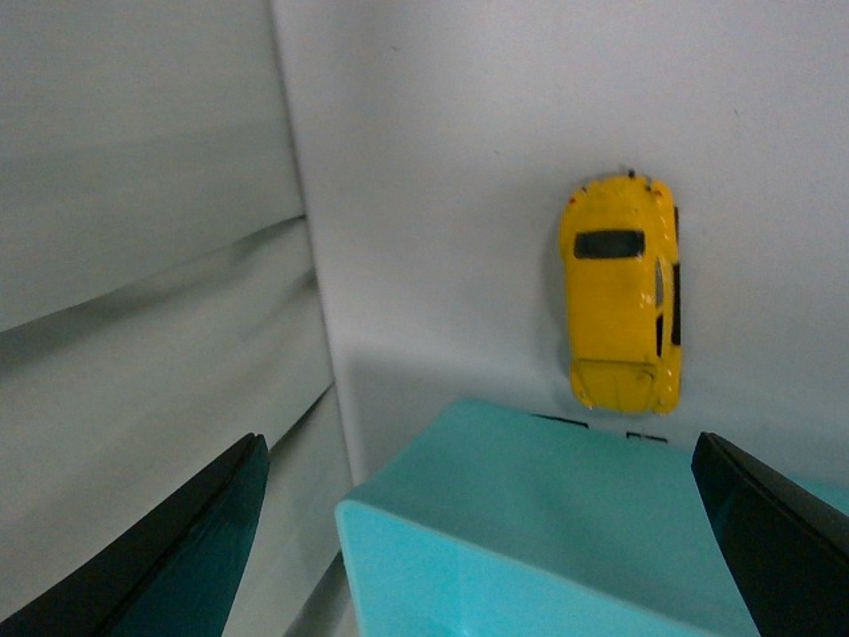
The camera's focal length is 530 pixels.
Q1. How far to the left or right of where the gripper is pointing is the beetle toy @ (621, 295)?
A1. 6.7 centimeters right

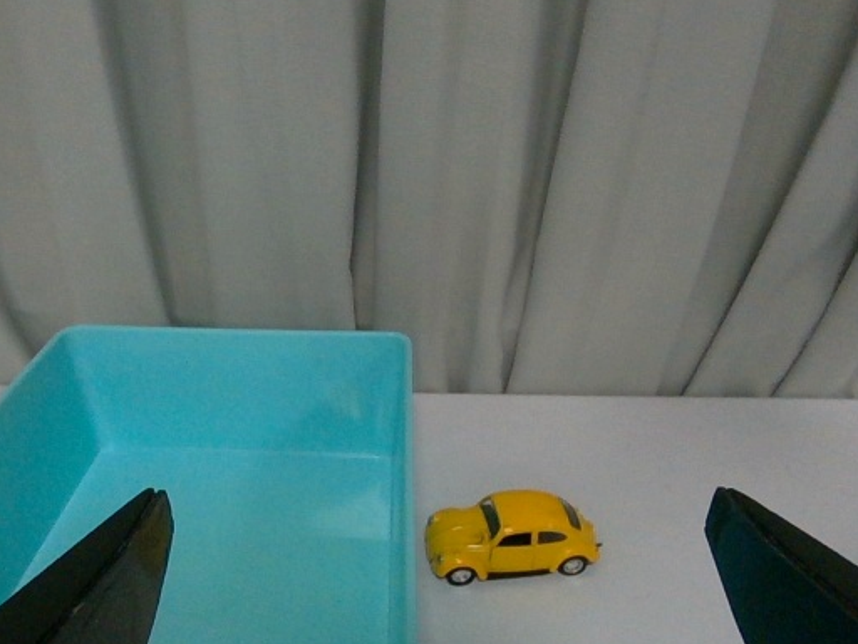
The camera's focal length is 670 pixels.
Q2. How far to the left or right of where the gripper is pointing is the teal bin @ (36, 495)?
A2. 21.6 centimeters left

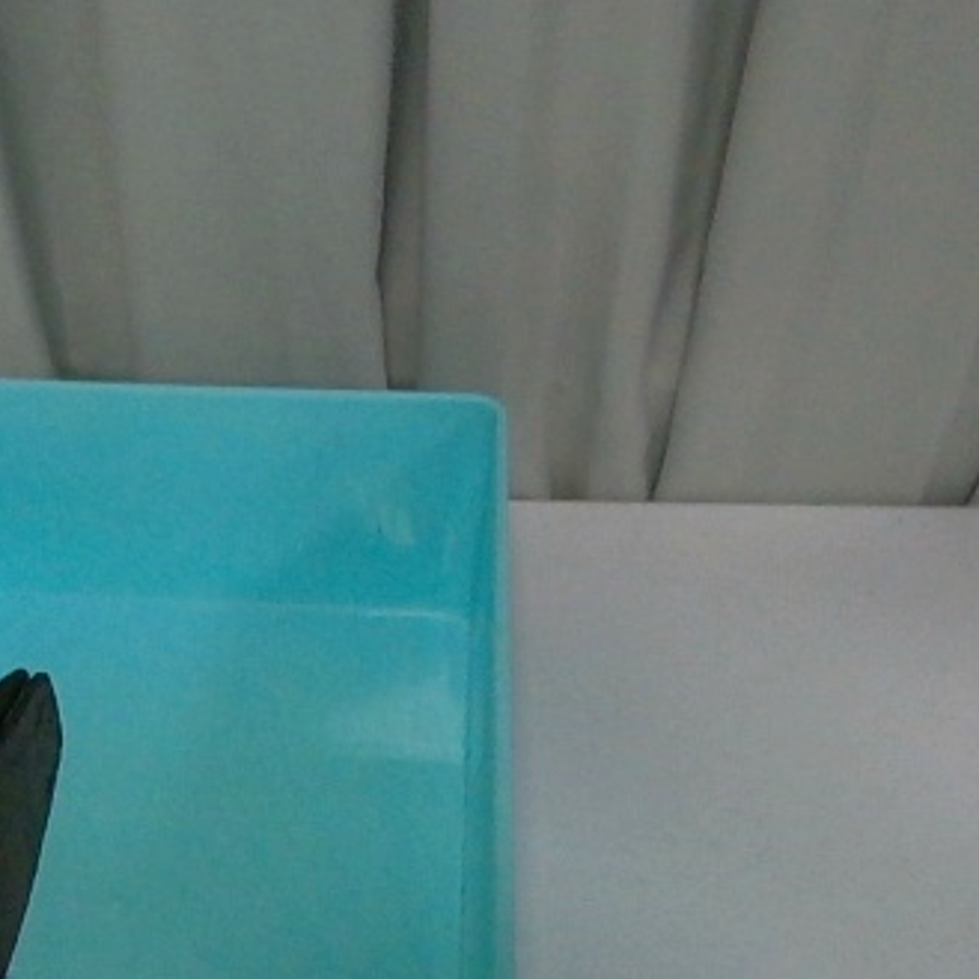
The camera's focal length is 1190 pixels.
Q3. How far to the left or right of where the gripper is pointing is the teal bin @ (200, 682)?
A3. 8.9 centimeters left

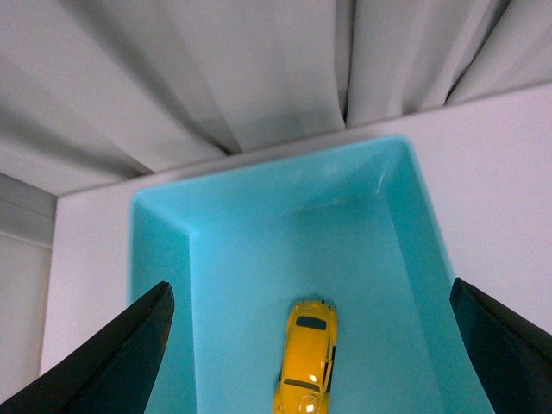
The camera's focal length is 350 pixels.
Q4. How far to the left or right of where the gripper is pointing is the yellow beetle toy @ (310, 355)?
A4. 2.0 centimeters right

